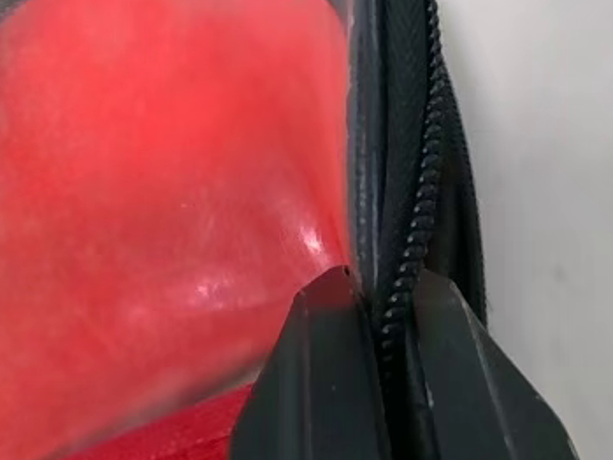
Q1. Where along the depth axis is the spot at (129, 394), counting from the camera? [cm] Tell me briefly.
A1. Close to 12.5 centimetres.

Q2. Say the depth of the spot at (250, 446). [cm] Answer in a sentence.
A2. I'd say 6.5 centimetres.

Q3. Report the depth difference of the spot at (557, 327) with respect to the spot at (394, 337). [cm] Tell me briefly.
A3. by 5.8 centimetres

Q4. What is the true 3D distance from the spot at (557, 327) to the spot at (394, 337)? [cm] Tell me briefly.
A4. Roughly 7.0 centimetres in a straight line.

